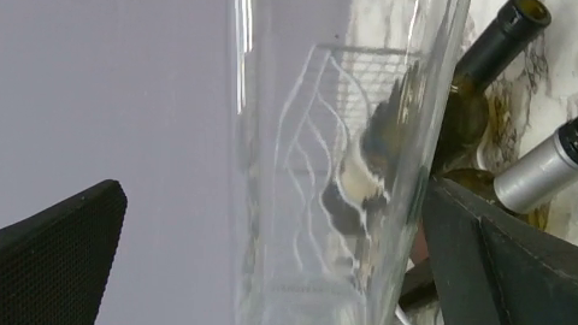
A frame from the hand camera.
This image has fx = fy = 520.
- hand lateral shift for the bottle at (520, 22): Right by 5.7in
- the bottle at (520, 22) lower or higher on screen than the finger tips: Higher
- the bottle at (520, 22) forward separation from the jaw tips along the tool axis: 6.7in
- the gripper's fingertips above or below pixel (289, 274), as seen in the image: Above
